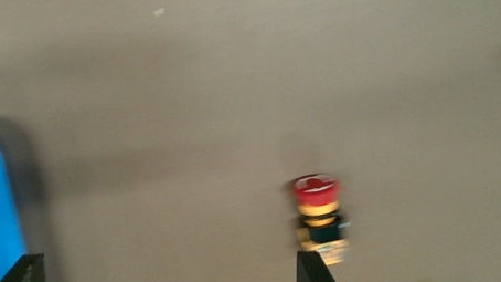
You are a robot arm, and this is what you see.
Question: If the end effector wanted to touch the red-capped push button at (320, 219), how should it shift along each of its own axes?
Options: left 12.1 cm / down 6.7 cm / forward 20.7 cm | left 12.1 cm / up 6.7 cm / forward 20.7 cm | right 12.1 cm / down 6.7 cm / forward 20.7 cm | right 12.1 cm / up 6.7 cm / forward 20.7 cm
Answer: right 12.1 cm / down 6.7 cm / forward 20.7 cm

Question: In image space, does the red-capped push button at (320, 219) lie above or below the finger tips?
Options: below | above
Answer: above

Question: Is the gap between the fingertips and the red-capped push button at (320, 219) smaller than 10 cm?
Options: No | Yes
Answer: No

